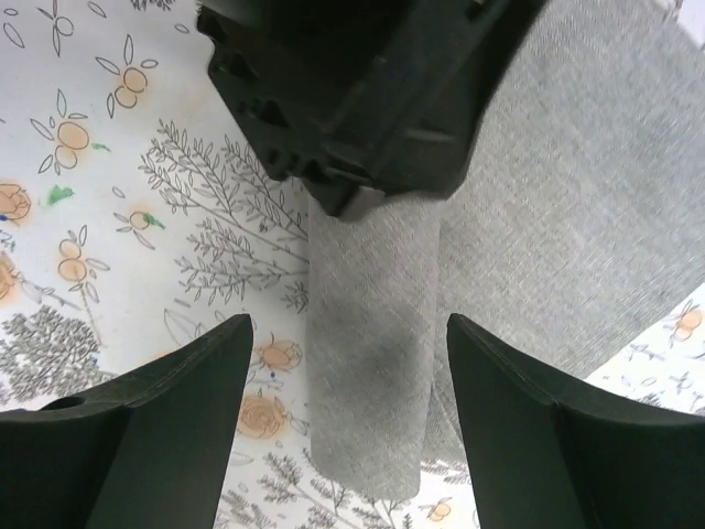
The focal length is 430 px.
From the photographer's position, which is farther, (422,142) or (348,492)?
(348,492)

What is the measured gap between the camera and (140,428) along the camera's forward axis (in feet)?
0.238

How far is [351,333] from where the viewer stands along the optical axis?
0.630ft

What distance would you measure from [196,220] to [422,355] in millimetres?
119

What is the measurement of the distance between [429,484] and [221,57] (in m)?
0.233

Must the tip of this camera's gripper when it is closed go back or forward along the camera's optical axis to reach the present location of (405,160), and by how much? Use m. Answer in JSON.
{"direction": "back", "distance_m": 0.021}

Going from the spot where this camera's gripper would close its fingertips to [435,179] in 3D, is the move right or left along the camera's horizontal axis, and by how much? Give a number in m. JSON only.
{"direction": "right", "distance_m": 0.030}

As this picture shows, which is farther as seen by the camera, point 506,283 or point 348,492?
point 348,492

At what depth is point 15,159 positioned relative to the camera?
7.27 inches

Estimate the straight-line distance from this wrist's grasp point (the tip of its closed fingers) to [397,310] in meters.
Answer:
0.043

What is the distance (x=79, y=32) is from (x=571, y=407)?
0.690 ft

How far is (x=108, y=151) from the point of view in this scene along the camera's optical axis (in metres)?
0.184

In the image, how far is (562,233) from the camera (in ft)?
0.648

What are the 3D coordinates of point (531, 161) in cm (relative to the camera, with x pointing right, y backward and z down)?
(7.8, -18.7, -4.7)

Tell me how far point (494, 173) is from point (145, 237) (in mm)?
158

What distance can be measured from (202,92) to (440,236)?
0.390 feet

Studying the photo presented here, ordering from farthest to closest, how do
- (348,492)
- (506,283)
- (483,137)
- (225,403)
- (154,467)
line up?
(348,492), (506,283), (483,137), (225,403), (154,467)

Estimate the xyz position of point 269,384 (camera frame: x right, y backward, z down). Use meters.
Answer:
(-0.043, -0.221, 0.058)

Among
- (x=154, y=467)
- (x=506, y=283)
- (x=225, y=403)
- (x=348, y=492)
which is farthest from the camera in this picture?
(x=348, y=492)

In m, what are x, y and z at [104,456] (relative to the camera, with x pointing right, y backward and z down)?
(-0.036, -0.062, 0.027)

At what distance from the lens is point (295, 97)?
0.273 ft

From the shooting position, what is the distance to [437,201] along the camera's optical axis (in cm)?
17.9

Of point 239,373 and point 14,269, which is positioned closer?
point 239,373

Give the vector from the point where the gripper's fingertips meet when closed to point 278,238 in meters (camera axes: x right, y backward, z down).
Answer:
(-0.033, -0.048, -0.033)

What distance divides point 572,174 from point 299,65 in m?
0.151

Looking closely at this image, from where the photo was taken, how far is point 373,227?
0.175 metres

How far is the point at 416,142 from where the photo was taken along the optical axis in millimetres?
124
